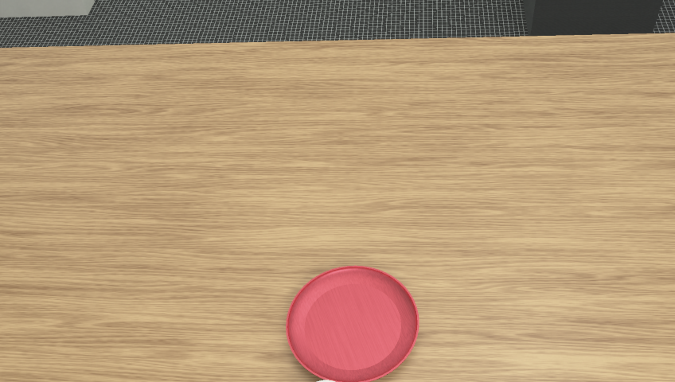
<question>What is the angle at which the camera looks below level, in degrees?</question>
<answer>49 deg</answer>
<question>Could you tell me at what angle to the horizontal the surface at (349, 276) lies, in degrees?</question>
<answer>18 deg</answer>
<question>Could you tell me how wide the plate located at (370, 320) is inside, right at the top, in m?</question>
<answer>0.150 m</answer>
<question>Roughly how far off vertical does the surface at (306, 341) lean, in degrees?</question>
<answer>83 deg</answer>
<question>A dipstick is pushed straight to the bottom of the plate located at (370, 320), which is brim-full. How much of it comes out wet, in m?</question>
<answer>0.009 m</answer>
